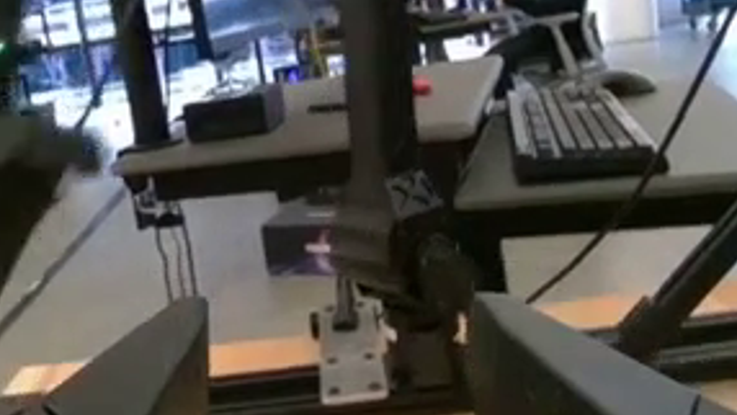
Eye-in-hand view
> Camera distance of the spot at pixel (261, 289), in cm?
Approximately 329.6 cm
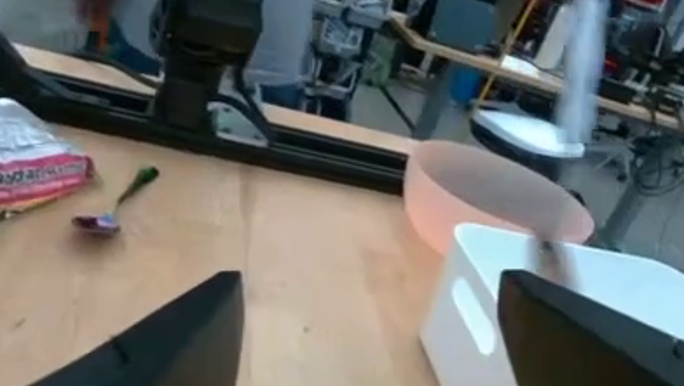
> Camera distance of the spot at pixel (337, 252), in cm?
Approximately 45.1 cm
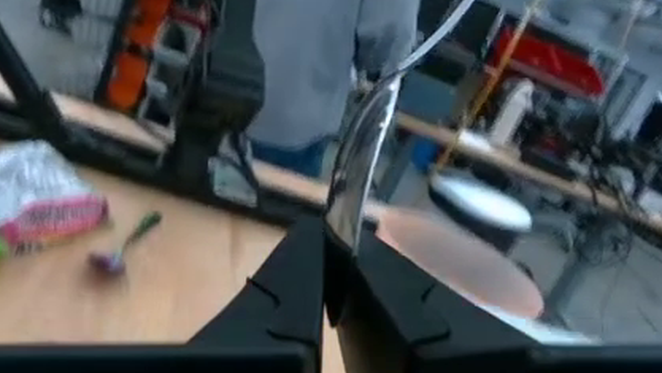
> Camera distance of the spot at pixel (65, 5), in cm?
Approximately 315.8 cm
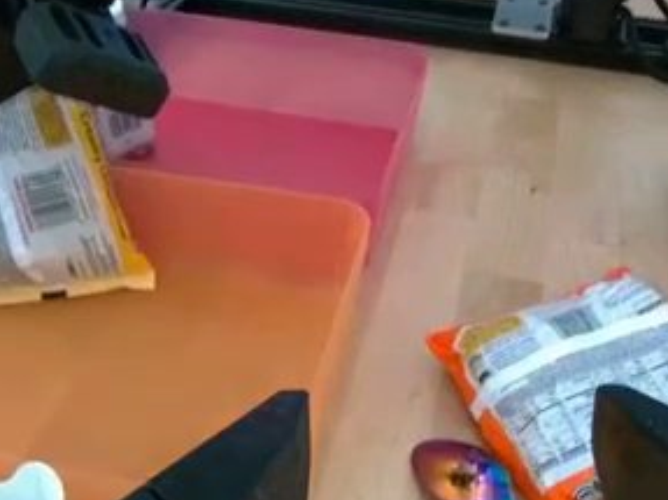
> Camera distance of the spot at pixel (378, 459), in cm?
Approximately 36.2 cm
